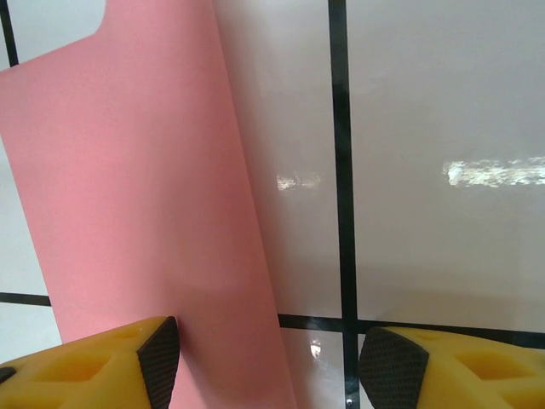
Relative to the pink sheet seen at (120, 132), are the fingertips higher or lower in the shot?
lower
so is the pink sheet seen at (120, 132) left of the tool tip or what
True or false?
true
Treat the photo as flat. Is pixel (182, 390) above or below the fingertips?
below
